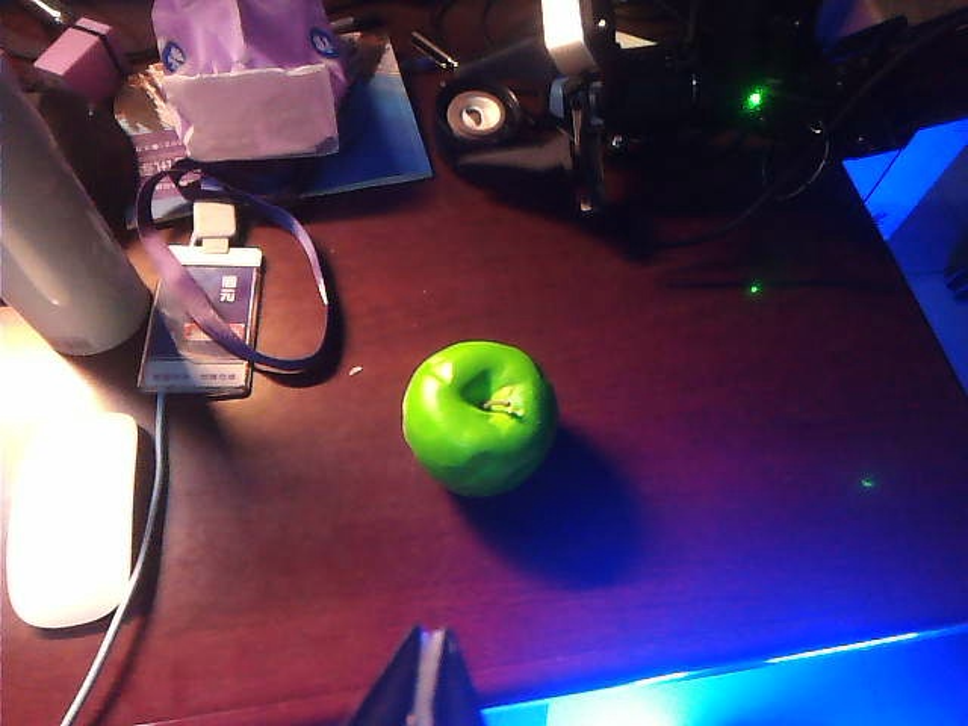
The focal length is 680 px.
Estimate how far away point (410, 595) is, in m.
0.357
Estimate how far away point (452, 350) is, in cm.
35.2
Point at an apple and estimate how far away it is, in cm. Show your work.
Pixel: (478, 401)
Endpoints: (425, 359), (535, 470)
Apparent size = sqrt((535 - 425)^2 + (470 - 359)^2) = 156 px
Real size ≈ 7.9 cm
Depth = focal length * real size / apparent size = 680 * 7.9 / 156 = 34.4 cm
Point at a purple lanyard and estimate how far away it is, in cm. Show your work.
Pixel: (197, 303)
Endpoints: (187, 314), (288, 214)
Apparent size = sqrt((288 - 187)^2 + (314 - 214)^2) = 142 px
Real size ≈ 9.6 cm
Depth = focal length * real size / apparent size = 680 * 9.6 / 142 = 46.0 cm
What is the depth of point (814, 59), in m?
0.417
